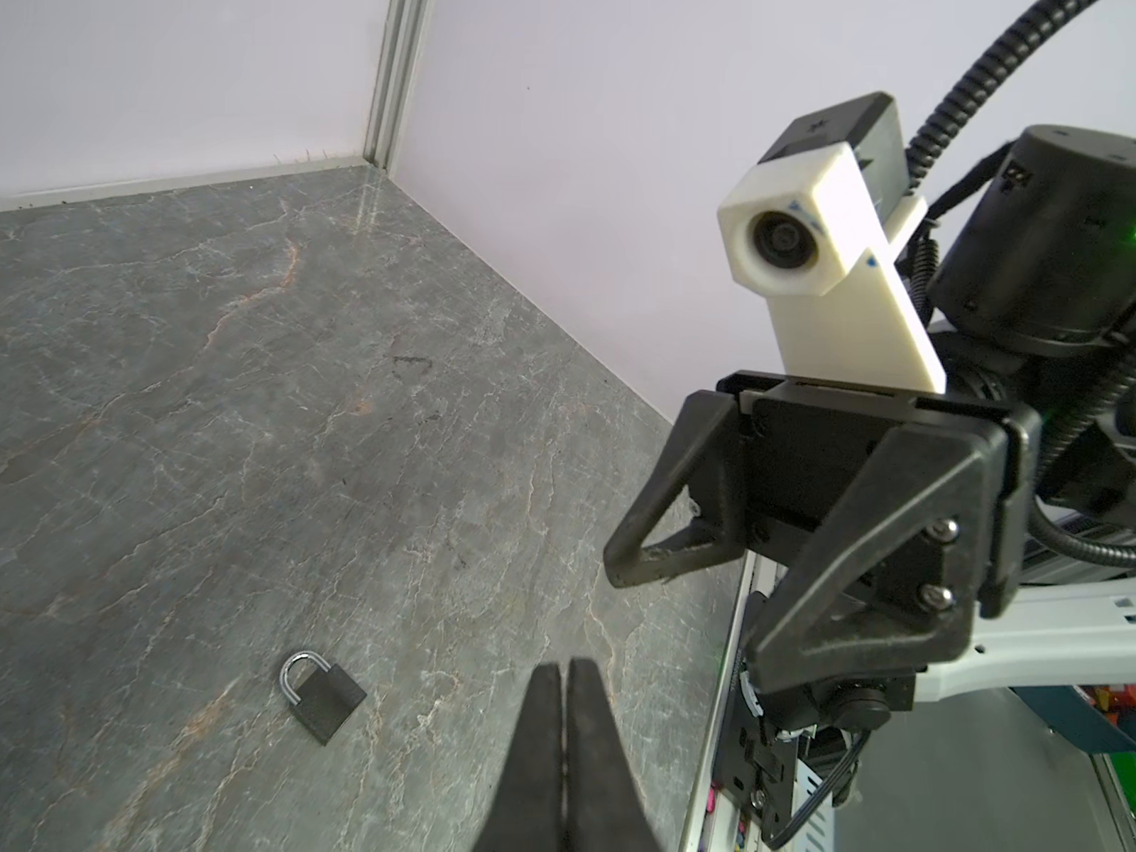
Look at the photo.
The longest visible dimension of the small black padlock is 0.052 m.
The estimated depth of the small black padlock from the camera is 0.292 m.
